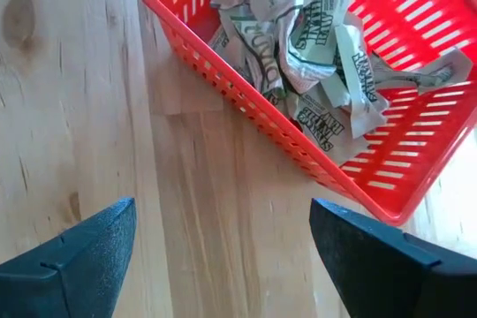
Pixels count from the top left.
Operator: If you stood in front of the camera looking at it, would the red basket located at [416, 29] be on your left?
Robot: yes
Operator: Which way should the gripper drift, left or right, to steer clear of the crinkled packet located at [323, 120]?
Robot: left
